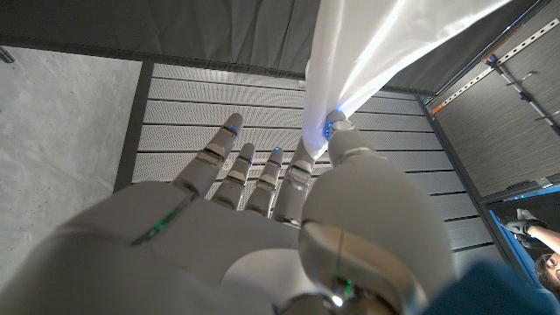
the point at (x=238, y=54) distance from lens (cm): 62.7
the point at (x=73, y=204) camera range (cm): 84.9
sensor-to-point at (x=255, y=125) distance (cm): 147.6
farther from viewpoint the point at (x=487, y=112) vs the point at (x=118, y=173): point at (x=487, y=112)
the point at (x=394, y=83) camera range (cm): 81.5
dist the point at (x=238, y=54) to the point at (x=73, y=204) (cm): 93.4
